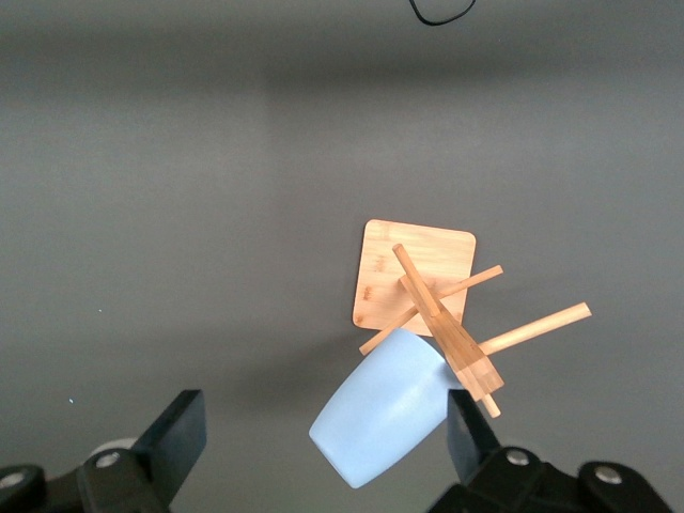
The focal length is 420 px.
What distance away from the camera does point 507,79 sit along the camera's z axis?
0.588 metres

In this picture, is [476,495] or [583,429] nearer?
[476,495]

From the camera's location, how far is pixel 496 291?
627 millimetres

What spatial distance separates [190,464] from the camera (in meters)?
0.139

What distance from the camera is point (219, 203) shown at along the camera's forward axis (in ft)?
1.992

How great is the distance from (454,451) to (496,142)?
21.61 inches

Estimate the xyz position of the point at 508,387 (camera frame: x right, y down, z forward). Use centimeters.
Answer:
(25.6, 20.3, 64.6)

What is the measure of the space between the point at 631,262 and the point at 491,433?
2.104 ft

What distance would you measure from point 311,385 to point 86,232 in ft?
1.346

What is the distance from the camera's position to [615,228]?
0.615 metres

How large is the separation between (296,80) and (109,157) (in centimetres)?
29.4

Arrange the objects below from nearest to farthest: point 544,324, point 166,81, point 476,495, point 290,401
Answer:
point 476,495 < point 544,324 < point 166,81 < point 290,401

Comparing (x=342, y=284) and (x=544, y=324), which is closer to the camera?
(x=544, y=324)

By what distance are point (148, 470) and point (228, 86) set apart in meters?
0.574

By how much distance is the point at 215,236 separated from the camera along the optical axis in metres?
0.613

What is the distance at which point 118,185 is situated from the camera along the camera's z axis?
60.3cm

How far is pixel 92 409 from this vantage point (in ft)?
2.122

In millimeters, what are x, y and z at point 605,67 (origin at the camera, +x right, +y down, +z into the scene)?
(373, -273, 586)

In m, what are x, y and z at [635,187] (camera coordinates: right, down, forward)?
(0.431, -0.105, 0.608)

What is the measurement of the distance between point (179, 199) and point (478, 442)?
1.915ft

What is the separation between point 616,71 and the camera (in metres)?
0.587

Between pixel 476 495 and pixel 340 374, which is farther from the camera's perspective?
pixel 340 374

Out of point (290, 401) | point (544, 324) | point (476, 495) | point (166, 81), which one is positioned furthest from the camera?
point (290, 401)
